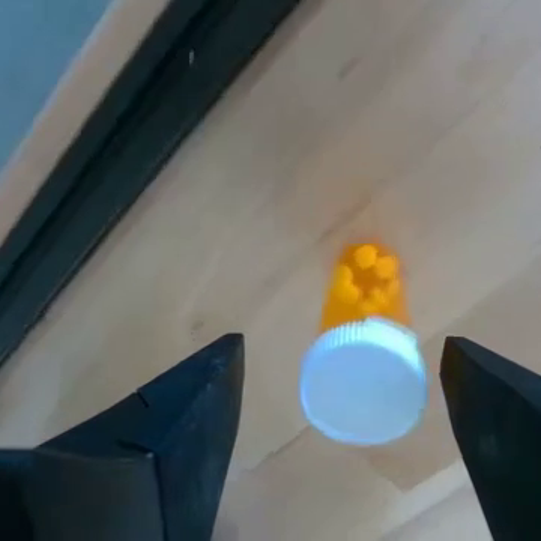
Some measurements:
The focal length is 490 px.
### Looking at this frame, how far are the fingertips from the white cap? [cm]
Around 1.1 cm.

